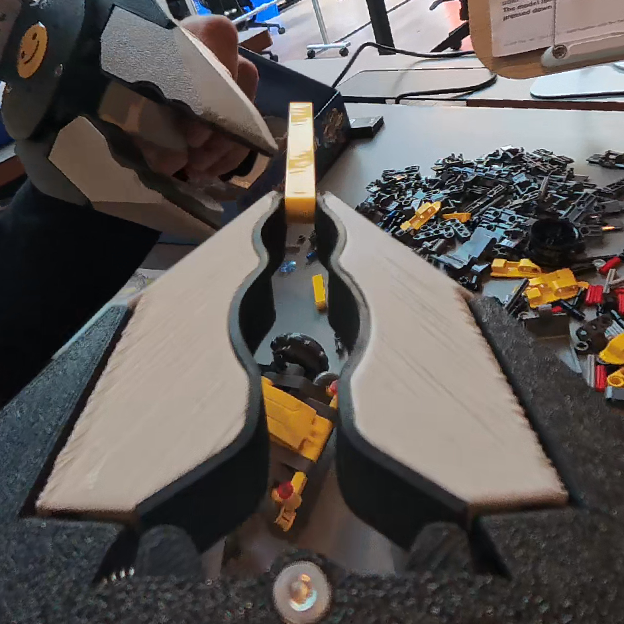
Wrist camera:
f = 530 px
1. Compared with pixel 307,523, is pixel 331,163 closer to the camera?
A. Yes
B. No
B
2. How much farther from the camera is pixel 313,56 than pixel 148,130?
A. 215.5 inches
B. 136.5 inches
B
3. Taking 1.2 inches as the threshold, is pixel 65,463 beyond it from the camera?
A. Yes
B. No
A
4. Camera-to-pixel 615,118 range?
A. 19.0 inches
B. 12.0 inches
A
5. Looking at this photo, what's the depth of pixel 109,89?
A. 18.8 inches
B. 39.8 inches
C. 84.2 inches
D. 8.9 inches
D
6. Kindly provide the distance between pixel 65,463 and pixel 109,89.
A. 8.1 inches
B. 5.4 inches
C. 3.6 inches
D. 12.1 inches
A
